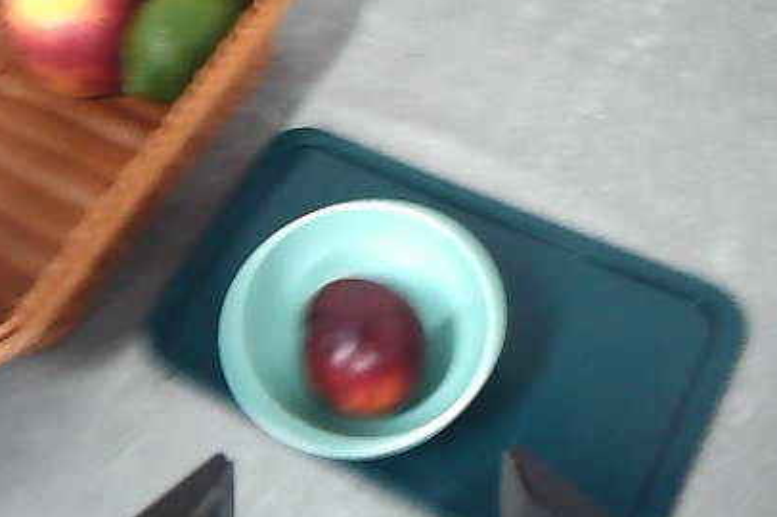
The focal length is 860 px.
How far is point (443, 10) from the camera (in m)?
0.522
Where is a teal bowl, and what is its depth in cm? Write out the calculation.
Position in the image: (268, 318)
Edges: (219, 330), (504, 330)
Apparent span = 504 - 219 = 285 px
Physical span ≈ 12.6 cm
Distance = focal length * physical span / apparent span = 860 * 12.6 / 285 = 38.0 cm
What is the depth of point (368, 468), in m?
0.401
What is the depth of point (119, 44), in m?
0.474
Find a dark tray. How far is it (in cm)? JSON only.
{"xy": [609, 343], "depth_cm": 41.2}
